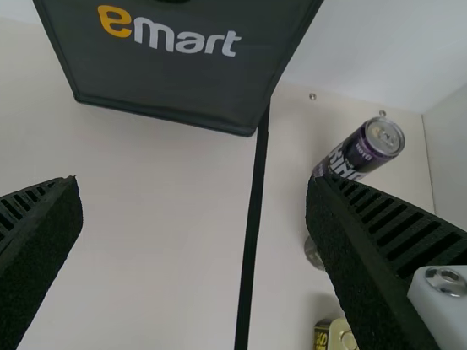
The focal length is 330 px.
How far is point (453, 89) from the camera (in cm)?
57.1
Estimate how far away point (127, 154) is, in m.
0.502
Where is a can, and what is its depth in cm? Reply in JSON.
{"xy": [377, 142], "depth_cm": 40.6}
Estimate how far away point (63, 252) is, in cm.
10.2
